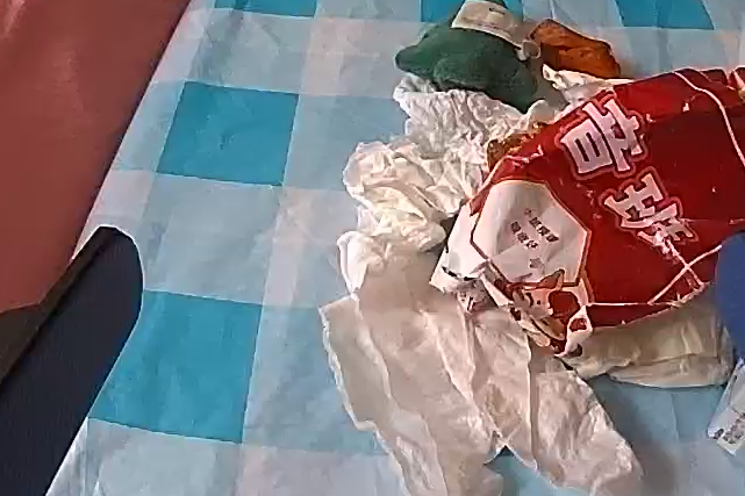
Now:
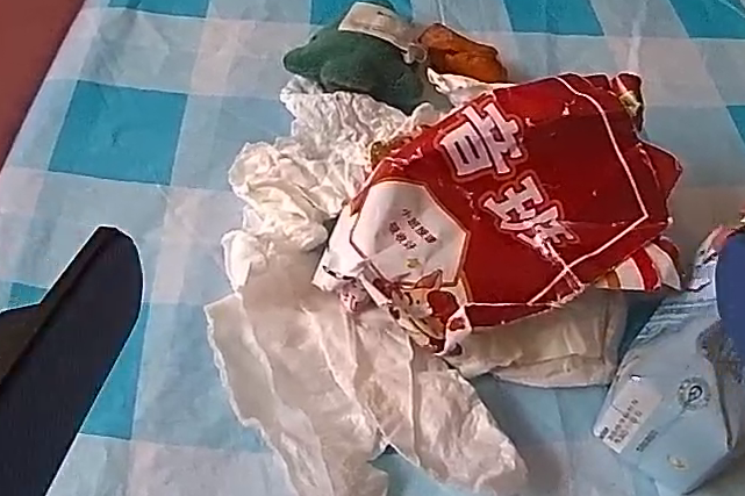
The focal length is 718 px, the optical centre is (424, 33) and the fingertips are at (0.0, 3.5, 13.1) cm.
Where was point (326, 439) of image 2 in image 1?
[442, 442]
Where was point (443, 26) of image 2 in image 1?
[555, 21]
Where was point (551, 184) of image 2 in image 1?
[671, 181]
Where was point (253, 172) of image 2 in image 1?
[368, 172]
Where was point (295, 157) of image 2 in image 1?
[411, 156]
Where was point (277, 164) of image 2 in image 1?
[392, 164]
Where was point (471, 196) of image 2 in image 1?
[592, 195]
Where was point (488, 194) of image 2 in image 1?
[609, 192]
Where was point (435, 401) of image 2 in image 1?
[553, 403]
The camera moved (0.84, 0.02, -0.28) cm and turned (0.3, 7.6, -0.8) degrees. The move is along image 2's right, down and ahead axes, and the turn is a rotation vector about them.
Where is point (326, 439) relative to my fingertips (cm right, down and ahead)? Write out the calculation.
In image 1: (442, 442)
Lens distortion: too large to triangulate
Depth by eye ≈ 20.0 cm
Right of the camera ≈ -3.1 cm
Down from the camera ≈ 12.9 cm
Offset = (right, down, depth) - fingertips = (-3.1, 12.9, 20.0) - (0.0, 3.5, 13.1) = (-3.1, 9.4, 6.9) cm
Between the fingers? no
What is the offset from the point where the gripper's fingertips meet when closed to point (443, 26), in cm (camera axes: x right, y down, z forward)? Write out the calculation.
In image 1: (555, 21)
Lens distortion: too large to triangulate
Depth by eye ≈ 36.8 cm
Right of the camera = (x - centre x) · depth / focal length = (443 - 424) · 36.8 / 718 = 1.0 cm
Down from the camera = (y - centre y) · depth / focal length = (26 - 33) · 36.8 / 718 = -0.4 cm
Offset = (right, down, depth) - fingertips = (1.0, -0.4, 36.8) - (0.0, 3.5, 13.1) = (1.0, -3.9, 23.7) cm
Between the fingers? no
